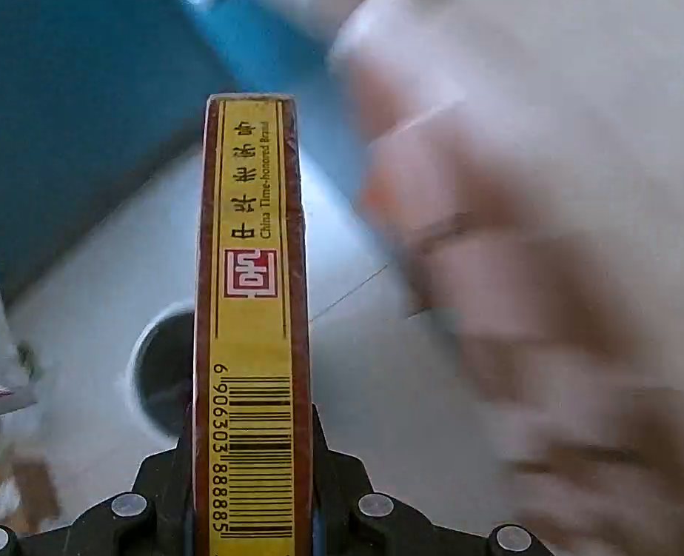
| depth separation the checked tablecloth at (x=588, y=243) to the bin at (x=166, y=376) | 0.617 m |
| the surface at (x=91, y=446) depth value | 0.951 m |
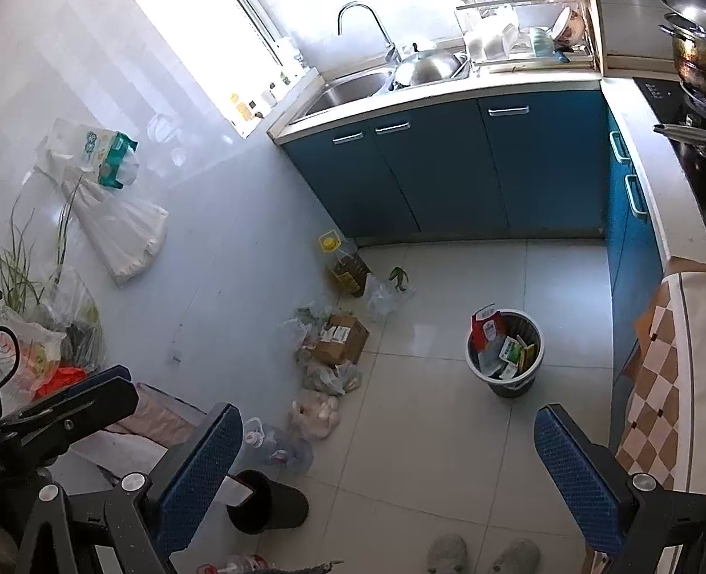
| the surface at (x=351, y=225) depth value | 1.767 m |
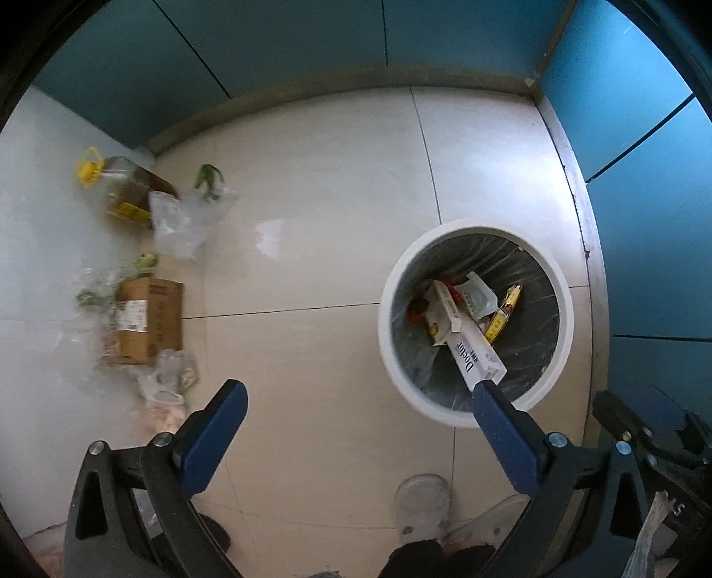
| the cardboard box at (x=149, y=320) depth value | 0.492 m |
